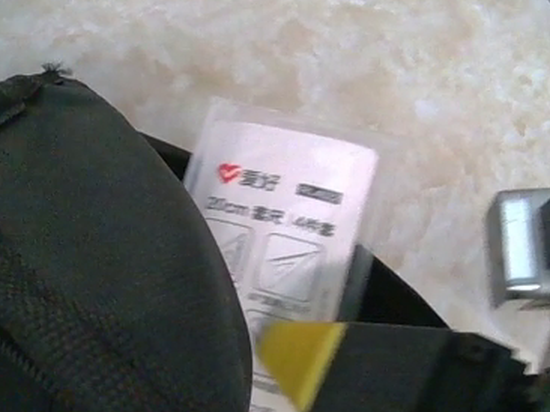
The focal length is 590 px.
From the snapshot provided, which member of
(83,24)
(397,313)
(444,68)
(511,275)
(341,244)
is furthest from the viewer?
(444,68)

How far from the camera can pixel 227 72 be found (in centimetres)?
46.5

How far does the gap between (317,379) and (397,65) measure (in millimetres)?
368

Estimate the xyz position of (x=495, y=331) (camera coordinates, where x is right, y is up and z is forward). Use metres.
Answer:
(0.168, -0.096, 0.458)

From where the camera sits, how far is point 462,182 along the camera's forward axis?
0.493 m

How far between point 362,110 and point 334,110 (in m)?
0.025

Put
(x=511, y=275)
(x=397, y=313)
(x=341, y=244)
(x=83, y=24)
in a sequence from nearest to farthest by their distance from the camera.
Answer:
(x=511, y=275) → (x=341, y=244) → (x=397, y=313) → (x=83, y=24)

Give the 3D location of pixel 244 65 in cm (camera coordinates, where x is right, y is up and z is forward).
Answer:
(-2.5, 10.9, 47.1)

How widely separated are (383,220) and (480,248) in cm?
8.3

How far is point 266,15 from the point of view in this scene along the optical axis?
0.491m

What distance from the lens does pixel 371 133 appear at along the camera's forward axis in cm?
48.4

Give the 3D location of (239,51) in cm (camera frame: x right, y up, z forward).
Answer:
(-2.8, 12.0, 47.4)

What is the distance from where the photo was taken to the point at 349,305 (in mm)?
237

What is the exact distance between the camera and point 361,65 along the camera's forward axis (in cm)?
50.2

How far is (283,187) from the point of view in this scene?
0.247 metres

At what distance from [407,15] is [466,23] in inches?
2.24

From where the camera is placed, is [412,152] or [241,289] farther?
[412,152]

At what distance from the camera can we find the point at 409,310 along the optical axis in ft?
1.071

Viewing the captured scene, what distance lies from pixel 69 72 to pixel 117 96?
0.124 feet

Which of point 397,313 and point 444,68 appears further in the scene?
point 444,68

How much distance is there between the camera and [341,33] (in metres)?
0.507

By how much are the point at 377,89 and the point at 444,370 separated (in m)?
0.341

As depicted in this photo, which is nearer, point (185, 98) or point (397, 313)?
point (397, 313)
